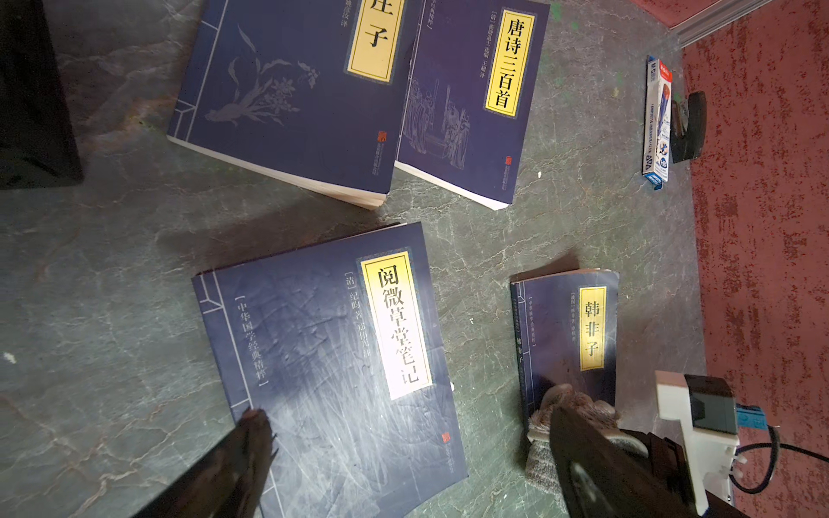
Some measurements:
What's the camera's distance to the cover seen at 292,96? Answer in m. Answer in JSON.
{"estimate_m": 0.190}
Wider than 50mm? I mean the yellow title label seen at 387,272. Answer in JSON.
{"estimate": false}
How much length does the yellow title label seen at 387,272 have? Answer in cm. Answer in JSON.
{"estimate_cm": 8.8}
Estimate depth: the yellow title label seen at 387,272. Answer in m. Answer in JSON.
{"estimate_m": 0.181}
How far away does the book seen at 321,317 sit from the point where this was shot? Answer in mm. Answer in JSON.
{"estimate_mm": 171}
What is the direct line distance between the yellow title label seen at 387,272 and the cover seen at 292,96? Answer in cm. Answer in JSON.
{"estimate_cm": 12.5}
